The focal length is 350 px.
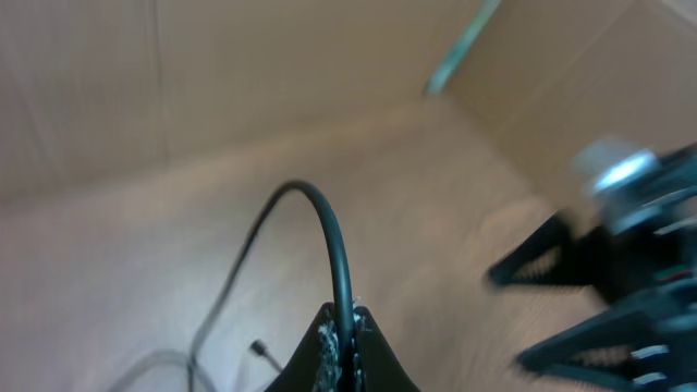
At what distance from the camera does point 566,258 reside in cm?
26.3

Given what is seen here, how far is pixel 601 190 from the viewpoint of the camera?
19.5 centimetres

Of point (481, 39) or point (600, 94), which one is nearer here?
point (600, 94)

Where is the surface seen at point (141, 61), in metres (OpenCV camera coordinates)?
(-0.257, -0.166, 0.432)

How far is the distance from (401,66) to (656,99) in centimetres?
50.0

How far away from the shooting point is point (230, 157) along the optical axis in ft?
2.092

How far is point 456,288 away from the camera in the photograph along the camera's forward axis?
2.139ft

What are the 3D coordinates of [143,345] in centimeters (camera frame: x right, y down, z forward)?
(-25.8, 18.6, 43.8)

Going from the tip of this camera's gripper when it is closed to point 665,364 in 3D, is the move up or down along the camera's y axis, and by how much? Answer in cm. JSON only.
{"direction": "down", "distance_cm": 5.1}

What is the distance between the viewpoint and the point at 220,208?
0.576m

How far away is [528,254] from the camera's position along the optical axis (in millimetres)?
266

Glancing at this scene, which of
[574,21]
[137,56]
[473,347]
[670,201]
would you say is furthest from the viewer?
[574,21]

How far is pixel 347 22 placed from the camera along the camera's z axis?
23.35 inches

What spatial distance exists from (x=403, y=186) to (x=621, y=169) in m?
0.562

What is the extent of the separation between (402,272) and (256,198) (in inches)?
11.28

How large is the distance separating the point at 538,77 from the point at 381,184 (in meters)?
0.448

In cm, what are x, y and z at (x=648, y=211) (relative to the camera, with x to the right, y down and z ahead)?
(15.7, 0.8, 18.4)

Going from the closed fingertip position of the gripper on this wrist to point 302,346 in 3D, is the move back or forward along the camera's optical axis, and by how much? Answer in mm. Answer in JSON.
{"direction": "back", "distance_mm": 27}

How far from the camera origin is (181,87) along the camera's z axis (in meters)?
0.500

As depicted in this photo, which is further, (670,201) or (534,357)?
(534,357)

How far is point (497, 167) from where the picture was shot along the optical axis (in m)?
0.901

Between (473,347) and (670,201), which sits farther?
(473,347)

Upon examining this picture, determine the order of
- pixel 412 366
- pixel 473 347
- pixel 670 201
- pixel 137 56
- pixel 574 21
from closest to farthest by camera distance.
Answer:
pixel 670 201, pixel 137 56, pixel 412 366, pixel 473 347, pixel 574 21

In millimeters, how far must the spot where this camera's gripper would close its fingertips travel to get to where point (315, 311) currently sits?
466

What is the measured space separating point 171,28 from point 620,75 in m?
0.796

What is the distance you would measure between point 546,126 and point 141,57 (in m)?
0.823

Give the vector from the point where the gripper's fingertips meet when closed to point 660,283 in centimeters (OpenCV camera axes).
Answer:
(16.6, 1.2, 9.1)
